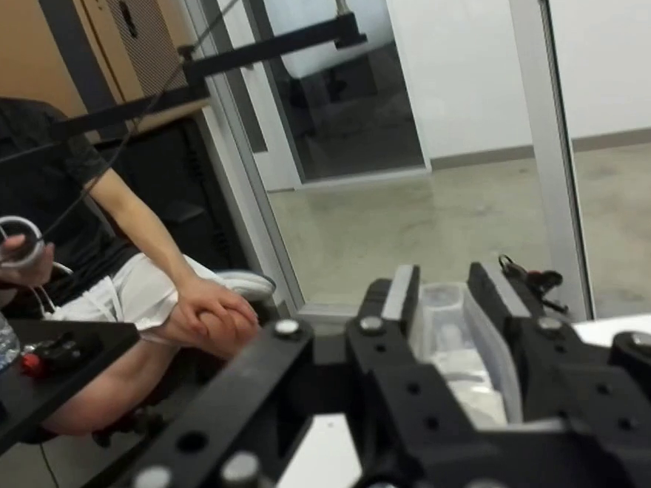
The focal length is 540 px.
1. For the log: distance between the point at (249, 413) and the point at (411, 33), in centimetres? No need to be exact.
342 cm
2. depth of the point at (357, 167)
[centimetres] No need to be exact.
394 cm
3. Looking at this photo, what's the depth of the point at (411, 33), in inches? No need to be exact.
127 in
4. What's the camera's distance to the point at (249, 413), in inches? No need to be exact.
4 in
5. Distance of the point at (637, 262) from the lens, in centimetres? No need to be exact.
204 cm
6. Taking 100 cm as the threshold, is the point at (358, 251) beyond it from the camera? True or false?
true
